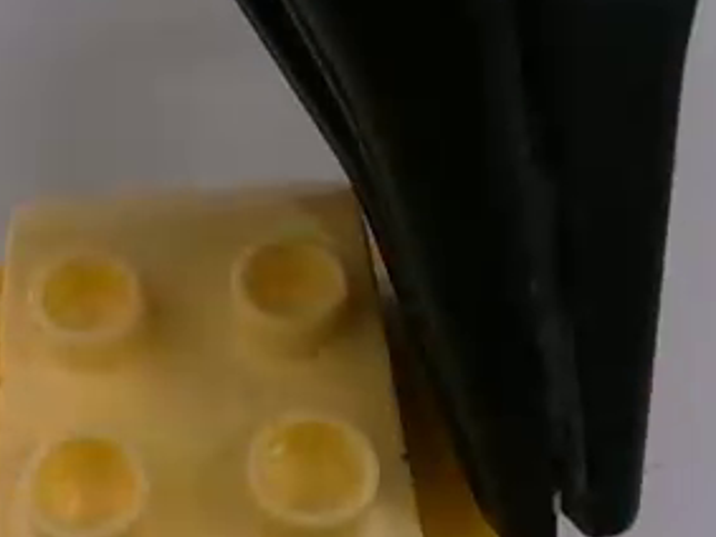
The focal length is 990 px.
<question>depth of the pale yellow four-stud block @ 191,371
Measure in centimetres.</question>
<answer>The pale yellow four-stud block @ 191,371 sits about 8.2 centimetres away.</answer>
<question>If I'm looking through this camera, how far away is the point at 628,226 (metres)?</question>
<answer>Maybe 0.067 metres.</answer>
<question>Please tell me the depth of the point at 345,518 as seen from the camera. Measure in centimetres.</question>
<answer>7.3 centimetres from the camera.</answer>
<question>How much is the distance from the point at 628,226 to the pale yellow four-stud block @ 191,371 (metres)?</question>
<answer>Best guess: 0.036 metres.</answer>
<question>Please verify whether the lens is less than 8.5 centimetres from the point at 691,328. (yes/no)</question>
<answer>No</answer>
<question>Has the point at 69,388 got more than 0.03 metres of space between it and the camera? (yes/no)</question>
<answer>Yes</answer>
